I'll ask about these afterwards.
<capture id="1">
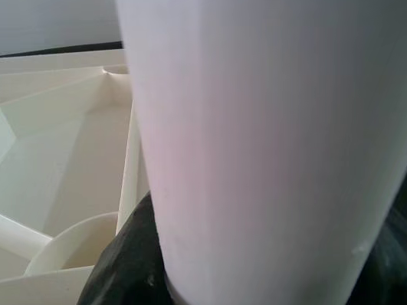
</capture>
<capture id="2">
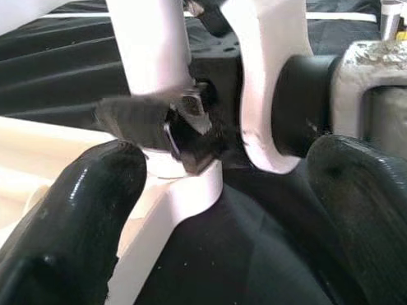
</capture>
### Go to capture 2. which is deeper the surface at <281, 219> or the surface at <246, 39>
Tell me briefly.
The surface at <281, 219>.

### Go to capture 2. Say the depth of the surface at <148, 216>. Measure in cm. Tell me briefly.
That's 21.3 cm.

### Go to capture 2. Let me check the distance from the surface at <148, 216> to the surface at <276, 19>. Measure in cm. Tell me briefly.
My estimate is 14.2 cm.

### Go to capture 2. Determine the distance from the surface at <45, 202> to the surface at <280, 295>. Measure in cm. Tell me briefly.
About 17.9 cm apart.

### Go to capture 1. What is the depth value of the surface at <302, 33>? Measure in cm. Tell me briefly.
It's about 4.0 cm away.

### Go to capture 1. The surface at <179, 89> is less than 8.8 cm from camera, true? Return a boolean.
true

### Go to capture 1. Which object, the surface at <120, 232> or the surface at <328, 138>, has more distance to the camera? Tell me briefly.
the surface at <120, 232>

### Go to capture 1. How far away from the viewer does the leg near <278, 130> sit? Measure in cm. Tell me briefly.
4.6 cm.

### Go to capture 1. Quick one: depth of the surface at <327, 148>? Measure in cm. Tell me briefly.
Around 4.7 cm.

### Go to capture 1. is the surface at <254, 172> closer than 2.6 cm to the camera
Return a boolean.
false

